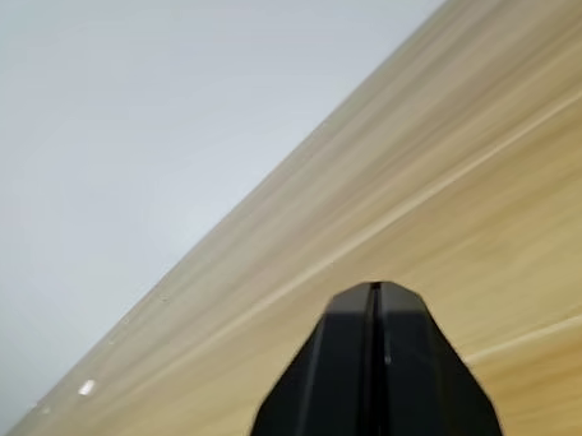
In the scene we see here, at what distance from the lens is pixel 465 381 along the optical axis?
5.9 cm

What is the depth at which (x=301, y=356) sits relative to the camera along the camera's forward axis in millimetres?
66

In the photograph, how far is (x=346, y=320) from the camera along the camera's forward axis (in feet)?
0.236

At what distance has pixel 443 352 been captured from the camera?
0.207 feet
